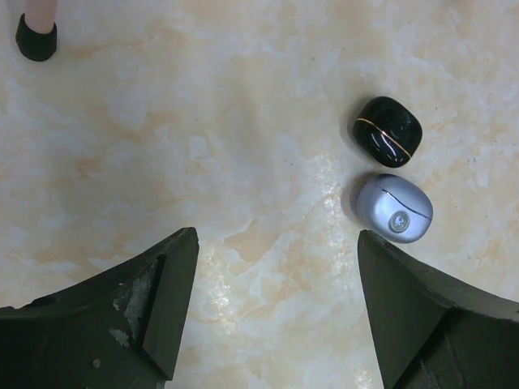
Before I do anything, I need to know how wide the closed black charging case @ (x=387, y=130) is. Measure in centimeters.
5.2 centimeters
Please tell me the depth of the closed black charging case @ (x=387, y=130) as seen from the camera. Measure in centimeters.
25.8 centimeters or so.
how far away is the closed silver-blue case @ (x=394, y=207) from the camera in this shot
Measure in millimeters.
260 millimeters, roughly.
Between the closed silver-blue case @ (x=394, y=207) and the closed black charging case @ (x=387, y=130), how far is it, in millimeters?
About 57 millimeters apart.
